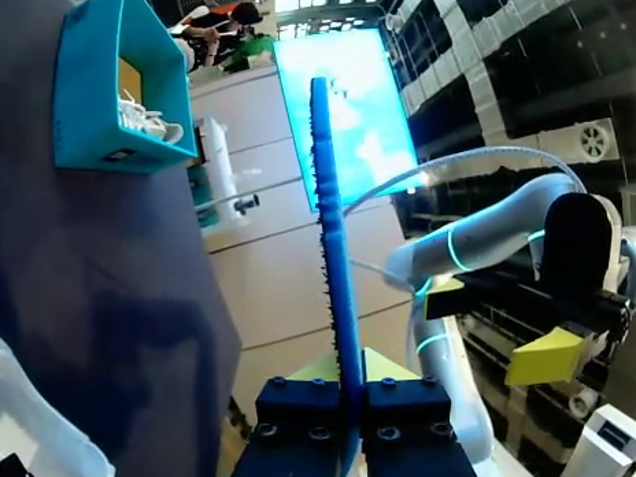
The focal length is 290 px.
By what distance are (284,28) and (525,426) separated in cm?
1110.6

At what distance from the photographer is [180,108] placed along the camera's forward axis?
61.8 cm

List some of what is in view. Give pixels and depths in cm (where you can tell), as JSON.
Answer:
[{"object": "insole", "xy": [328, 218], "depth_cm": 8.7}, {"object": "sneaker", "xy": [17, 439]}]

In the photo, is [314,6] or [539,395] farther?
[314,6]

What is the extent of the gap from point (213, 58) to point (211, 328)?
6.725 feet

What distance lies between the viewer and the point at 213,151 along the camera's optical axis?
1.786 meters

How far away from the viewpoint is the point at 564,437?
10.216 feet

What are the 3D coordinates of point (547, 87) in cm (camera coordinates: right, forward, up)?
(357.3, 307.0, 248.9)

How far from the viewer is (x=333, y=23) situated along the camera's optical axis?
5.976m

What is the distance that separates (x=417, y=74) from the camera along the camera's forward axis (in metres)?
6.028

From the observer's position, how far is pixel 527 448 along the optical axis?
406.9cm

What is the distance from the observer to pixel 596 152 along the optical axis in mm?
2962

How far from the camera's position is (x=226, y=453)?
1.761m

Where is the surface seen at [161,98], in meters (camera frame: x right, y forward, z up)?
(-0.417, 0.607, 0.355)

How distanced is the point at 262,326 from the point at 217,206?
1.020 metres

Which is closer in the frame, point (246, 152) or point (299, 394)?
point (299, 394)

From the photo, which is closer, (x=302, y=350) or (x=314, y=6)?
(x=302, y=350)

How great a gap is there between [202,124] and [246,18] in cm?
93.1
